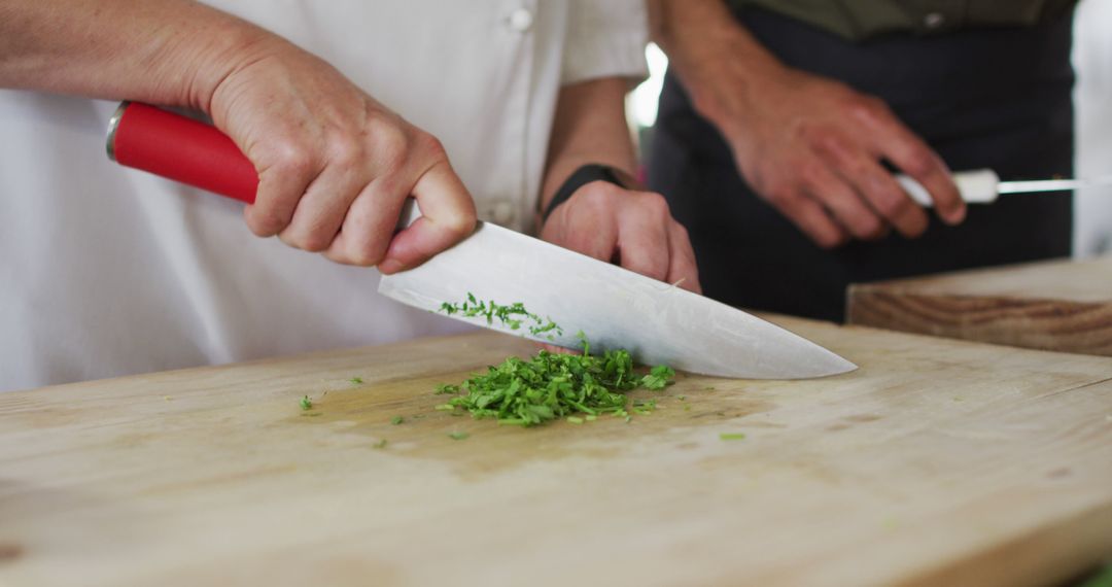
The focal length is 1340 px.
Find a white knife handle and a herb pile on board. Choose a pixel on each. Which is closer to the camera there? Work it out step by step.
White knife handle: at (965, 185), depth ≈ 79.4 cm
Herb pile on board: at (547, 376), depth ≈ 55.4 cm
Compare the depths: 55.4 < 79.4
Closer to the camera: herb pile on board
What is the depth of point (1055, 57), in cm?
86.6
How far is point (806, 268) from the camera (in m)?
0.894
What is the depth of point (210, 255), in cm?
63.7
